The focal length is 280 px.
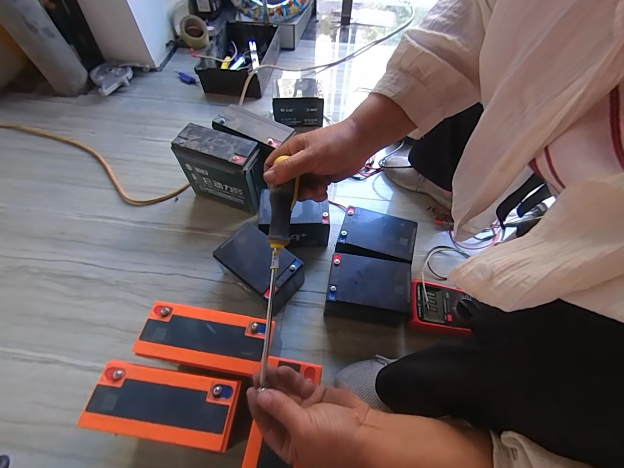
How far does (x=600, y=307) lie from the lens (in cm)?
13.4

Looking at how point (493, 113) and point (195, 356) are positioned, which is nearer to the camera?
point (493, 113)

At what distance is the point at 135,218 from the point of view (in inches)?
28.56

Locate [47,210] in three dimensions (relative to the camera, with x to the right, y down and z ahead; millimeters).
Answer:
(-685, -60, 727)

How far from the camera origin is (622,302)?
12.6 cm

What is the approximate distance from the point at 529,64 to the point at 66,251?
34.92 inches

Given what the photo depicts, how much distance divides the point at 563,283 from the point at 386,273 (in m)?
0.405

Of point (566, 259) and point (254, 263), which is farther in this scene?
point (254, 263)

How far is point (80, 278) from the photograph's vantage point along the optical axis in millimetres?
634

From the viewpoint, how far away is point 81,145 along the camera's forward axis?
86.2cm

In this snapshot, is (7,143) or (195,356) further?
(7,143)

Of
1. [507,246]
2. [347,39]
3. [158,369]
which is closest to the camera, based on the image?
[507,246]

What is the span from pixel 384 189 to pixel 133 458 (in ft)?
2.563

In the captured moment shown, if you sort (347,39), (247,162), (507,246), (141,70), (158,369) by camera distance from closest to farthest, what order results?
(507,246) < (158,369) < (247,162) < (141,70) < (347,39)

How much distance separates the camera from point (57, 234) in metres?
0.691

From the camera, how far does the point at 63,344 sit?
1.828ft

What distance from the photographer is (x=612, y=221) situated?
0.139m

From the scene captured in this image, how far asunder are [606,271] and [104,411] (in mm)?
498

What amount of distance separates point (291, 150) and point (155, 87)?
3.262ft

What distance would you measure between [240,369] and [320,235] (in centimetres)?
34.3

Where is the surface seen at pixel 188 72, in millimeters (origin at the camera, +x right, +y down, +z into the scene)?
(-478, -625, 1084)

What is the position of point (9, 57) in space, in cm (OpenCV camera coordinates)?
(-101.5, -59.2, 94.2)

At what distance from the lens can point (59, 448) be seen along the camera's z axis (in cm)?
47.1
